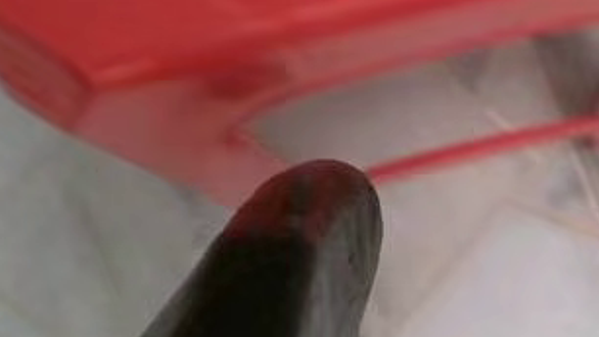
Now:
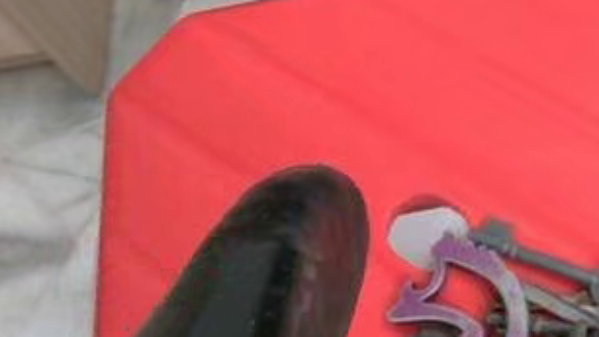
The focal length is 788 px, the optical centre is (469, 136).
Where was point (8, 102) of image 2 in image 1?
out of view
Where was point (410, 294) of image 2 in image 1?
out of view
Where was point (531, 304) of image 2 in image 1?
out of view
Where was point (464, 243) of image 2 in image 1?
out of view
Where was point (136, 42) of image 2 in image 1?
out of view
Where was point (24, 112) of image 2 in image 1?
out of view
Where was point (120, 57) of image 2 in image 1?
out of view
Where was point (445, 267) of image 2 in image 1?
out of view
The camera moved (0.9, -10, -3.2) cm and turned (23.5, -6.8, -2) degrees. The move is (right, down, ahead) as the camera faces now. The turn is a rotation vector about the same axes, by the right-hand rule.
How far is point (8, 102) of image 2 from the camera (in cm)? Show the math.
In image 1: out of view, so can't triangulate
Depth ≈ 90.7 cm
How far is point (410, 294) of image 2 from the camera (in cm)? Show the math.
In image 1: out of view, so can't triangulate
Depth ≈ 28.6 cm
